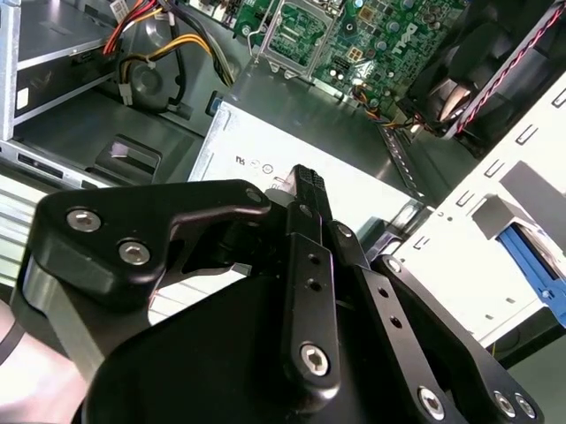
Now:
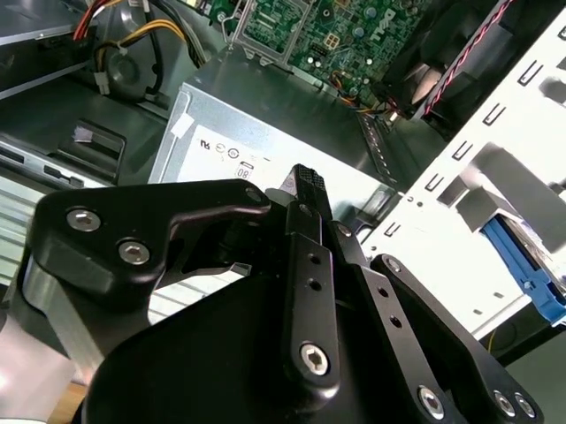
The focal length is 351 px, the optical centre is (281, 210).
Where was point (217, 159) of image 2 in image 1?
[252, 174]
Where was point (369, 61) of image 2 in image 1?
[390, 74]
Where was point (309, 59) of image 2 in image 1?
[332, 72]
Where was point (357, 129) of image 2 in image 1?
[379, 140]
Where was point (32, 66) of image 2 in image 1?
[65, 81]
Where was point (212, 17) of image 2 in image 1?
[237, 30]
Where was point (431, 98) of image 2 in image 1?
[464, 117]
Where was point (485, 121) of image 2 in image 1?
[518, 141]
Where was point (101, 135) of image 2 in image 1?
[137, 150]
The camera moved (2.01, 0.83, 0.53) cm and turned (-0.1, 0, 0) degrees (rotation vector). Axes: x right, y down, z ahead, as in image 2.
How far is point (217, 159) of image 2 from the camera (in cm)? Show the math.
In image 1: (252, 174)
Lens distortion: small
Corrected for the turn = (252, 174) rotated by (0.1, 0, 0) degrees = (252, 173)
Disparity in x = 252 - 217 = 35 px
Pixels from centre = 252 - 281 = -29 px
Depth = (focal length × move right - pixels from centre × move ahead) / disparity = (351 × 2.01 - (-29) × 0.53) / 35 = (705.51 - (-15.37)) / 35 = 720.88 / 35 = 20.6 cm
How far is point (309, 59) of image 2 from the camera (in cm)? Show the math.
In image 1: (332, 72)
Lens distortion: small
Corrected for the turn = (332, 72) rotated by (0.1, 0, 0) degrees = (332, 71)
Disparity in x = 332 - 309 = 23 px
Pixels from centre = 332 - 281 = 51 px
Depth = (focal length × move right - pixels from centre × move ahead) / disparity = (351 × 2.01 - 51 × 0.53) / 23 = (705.51 - 27.03) / 23 = 678.48 / 23 = 29.5 cm
